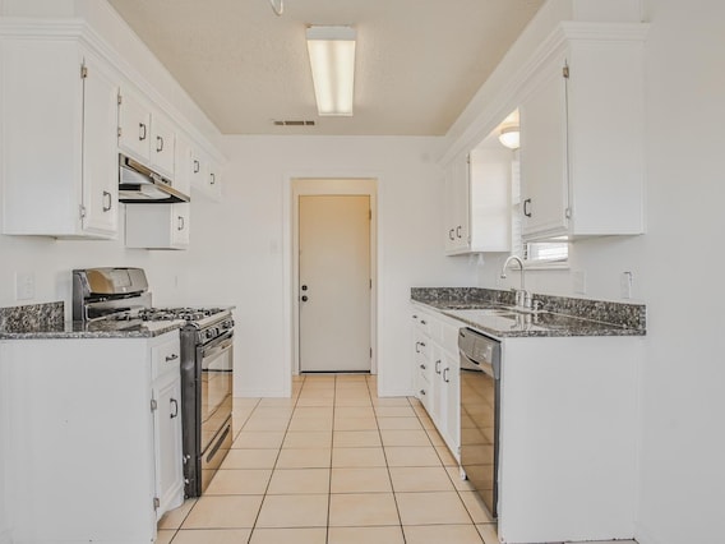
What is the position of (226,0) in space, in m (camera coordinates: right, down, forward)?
(-0.67, -1.33, 2.33)

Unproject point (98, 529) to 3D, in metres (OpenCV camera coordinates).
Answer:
(-1.08, 1.06, 1.95)

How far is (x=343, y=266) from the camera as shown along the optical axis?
5.48 m

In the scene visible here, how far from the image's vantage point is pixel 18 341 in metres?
1.92

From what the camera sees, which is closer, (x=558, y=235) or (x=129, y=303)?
(x=558, y=235)

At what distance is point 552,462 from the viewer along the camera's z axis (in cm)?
197

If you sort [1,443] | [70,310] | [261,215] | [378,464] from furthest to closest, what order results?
[261,215] > [378,464] > [70,310] > [1,443]

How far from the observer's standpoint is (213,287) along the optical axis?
173 inches

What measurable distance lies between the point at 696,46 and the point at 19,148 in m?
2.62

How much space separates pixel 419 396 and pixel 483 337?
2029mm

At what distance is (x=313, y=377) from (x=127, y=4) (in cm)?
389

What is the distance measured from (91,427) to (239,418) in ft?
6.30

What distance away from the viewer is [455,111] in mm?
3885

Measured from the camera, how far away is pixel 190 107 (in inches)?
143

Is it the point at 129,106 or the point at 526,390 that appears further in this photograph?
the point at 129,106

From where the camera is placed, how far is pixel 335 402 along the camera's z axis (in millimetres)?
4231

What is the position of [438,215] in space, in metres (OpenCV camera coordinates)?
(0.72, -0.54, 4.50)

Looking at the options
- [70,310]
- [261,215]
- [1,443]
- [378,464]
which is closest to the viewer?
[1,443]

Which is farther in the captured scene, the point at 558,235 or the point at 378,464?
the point at 378,464

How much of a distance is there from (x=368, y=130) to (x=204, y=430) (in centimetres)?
292

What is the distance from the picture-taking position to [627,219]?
1.99 m

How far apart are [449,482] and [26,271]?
232 cm

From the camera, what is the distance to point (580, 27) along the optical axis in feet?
6.41
